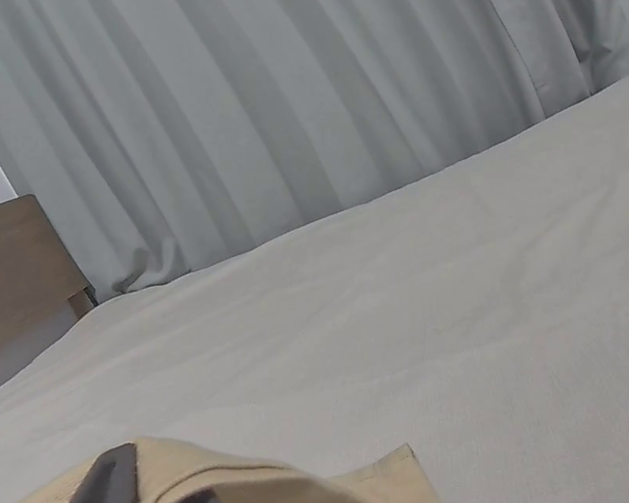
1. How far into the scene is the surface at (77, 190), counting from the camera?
It's roughly 110.3 cm from the lens.
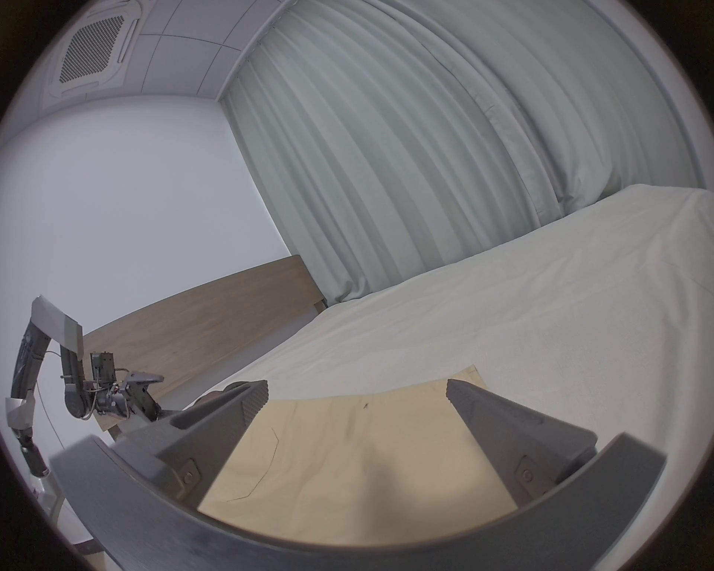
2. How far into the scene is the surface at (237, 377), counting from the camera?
It's roughly 67.3 cm from the lens.
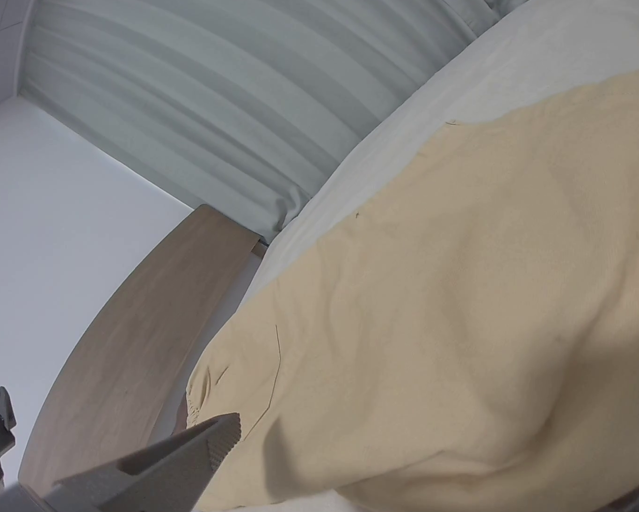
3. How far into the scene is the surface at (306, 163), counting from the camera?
It's roughly 112.6 cm from the lens.
